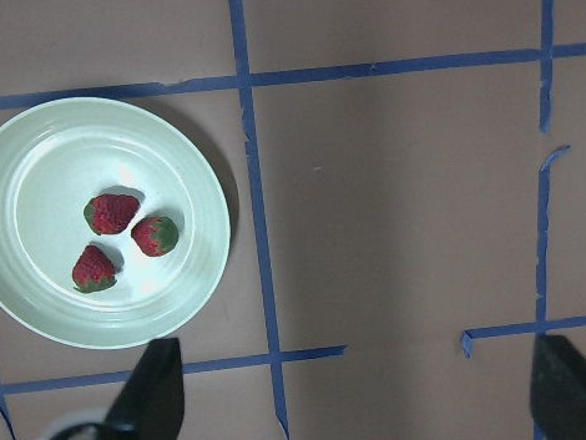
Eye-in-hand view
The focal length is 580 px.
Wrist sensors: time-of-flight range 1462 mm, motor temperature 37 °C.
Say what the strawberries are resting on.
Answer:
A pale green plate
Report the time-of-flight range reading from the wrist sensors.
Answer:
The time-of-flight range reading is 1462 mm.
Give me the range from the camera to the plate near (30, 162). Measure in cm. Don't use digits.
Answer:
Forty-four centimetres
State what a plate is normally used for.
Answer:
Holding or serving food
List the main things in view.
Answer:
Plate, strawberries, blue tape, gripper fingers
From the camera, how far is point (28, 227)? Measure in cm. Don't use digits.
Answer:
Forty-six centimetres
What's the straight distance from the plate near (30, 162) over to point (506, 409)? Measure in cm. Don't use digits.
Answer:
Forty-seven centimetres
